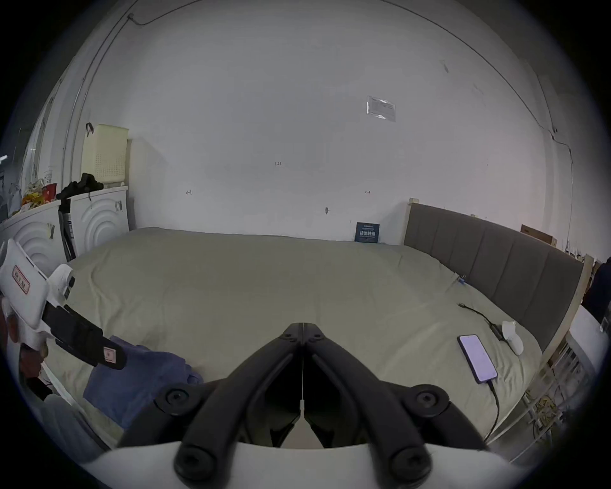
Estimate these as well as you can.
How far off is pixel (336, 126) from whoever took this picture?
39.7 inches
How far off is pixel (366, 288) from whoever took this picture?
22.6 inches
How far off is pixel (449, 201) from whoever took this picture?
46.5 inches
